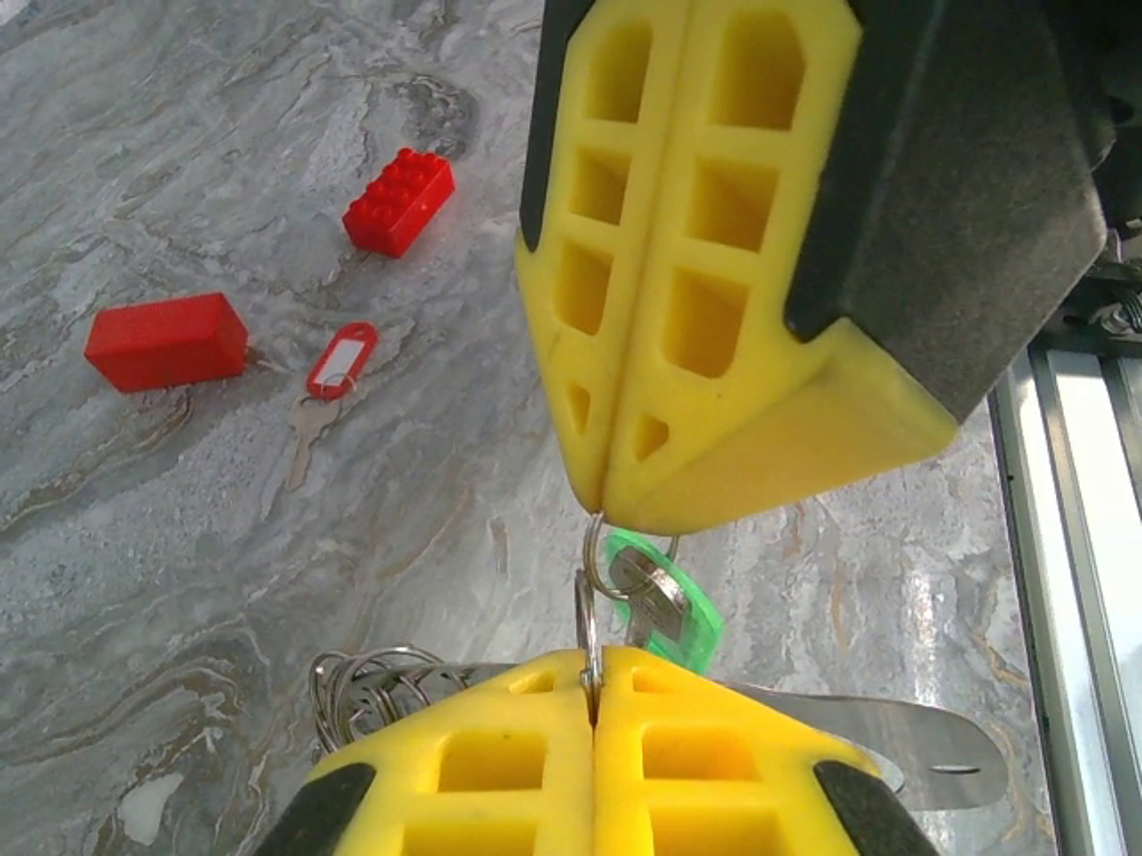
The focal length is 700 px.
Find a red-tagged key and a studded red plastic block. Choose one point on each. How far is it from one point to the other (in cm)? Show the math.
Red-tagged key: at (339, 366), depth: about 33.6 cm
Studded red plastic block: at (382, 222), depth: about 36.6 cm
Offset across the image: about 7.9 cm
Depth offset = 36.6 - 33.6 = 3.0 cm
Total distance = sqrt(offset across the image^2 + depth offset^2) = sqrt(7.9^2 + 3.0^2) = 8.5 cm
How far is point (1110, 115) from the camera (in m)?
0.09
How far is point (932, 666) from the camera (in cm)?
24.5
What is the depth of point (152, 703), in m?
0.25
